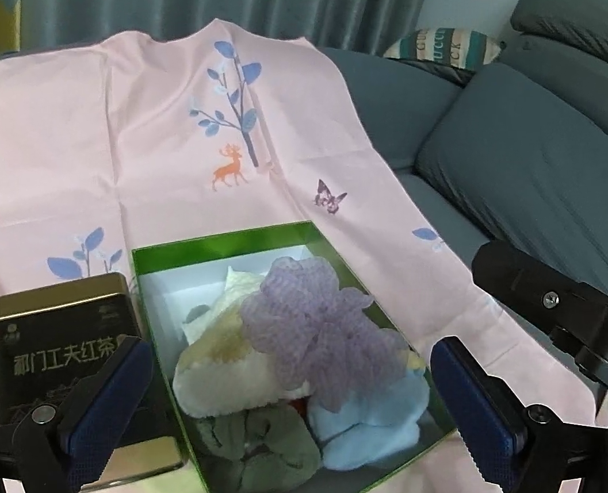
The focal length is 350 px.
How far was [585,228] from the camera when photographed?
1.653 feet

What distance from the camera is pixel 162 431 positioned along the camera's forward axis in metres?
0.176

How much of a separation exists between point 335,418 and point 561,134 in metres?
0.703

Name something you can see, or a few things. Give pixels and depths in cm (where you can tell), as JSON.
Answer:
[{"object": "grey sofa", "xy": [555, 168], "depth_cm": 55.7}, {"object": "purple mesh puff", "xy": [320, 335]}, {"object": "olive scrunchie", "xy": [256, 450], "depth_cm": 20.9}, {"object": "light blue plush", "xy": [371, 427], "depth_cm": 23.0}, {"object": "cream plush", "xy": [222, 375], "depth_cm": 21.0}]

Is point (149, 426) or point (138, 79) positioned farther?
point (138, 79)

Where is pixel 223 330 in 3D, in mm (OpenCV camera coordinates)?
(-55, 58, 236)

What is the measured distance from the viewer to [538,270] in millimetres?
92

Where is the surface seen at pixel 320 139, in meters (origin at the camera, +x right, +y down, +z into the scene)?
(0.028, -0.180, 0.578)

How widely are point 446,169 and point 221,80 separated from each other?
493 mm

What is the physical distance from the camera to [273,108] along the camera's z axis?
0.544m

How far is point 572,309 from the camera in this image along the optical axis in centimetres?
7.7

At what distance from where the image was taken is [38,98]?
396mm

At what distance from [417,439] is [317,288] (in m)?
0.144

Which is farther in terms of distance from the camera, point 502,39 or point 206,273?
point 502,39

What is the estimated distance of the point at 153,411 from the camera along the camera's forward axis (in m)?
0.184

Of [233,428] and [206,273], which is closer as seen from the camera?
[233,428]

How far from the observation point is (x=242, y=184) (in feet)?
1.716

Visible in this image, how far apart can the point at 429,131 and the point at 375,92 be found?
17.8 cm
